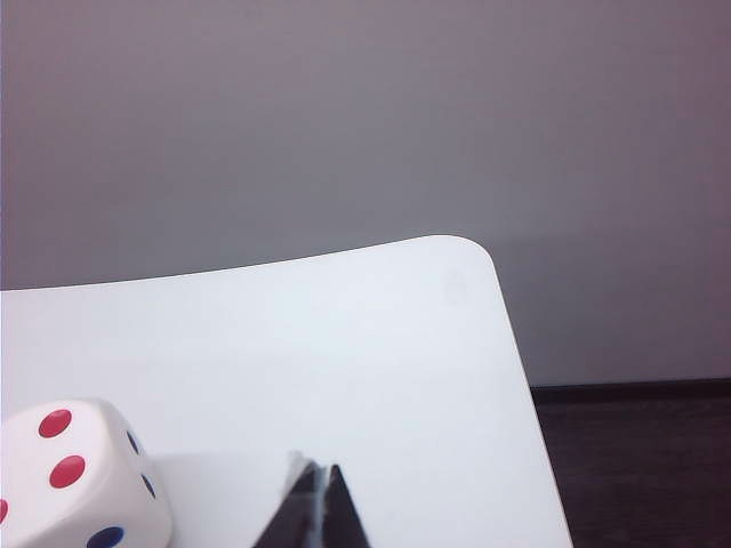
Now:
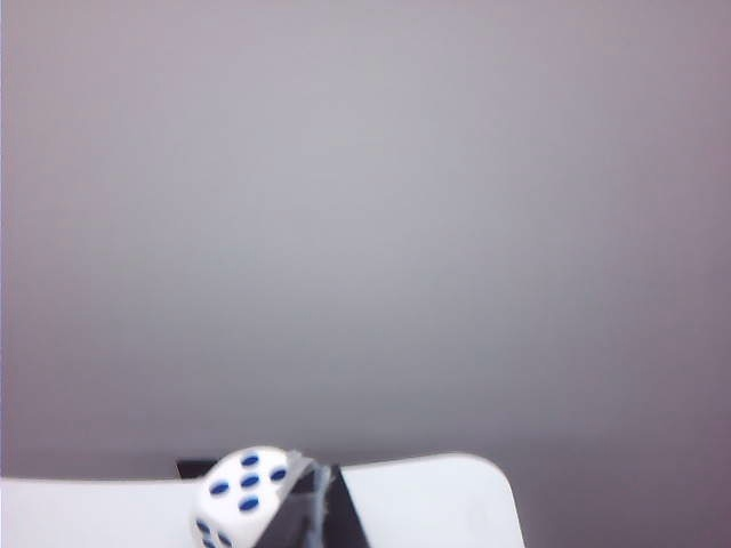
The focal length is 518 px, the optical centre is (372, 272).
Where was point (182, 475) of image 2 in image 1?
hidden
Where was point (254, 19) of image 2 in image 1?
out of view
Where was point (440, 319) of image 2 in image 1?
[414, 106]
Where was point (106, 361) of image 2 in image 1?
[46, 180]
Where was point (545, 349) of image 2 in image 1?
[530, 135]
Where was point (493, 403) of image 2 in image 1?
[473, 200]
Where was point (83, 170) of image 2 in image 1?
out of view
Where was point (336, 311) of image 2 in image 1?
[295, 103]
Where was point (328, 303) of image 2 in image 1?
[285, 94]
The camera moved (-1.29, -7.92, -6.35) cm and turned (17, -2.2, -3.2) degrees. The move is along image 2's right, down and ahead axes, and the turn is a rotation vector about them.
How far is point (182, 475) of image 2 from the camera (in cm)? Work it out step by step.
Same point in image 1: hidden, so can't triangulate
Depth by eye ≈ 99.7 cm
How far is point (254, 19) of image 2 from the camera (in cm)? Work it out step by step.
Same point in image 1: out of view, so can't triangulate
Depth by eye ≈ 68.7 cm
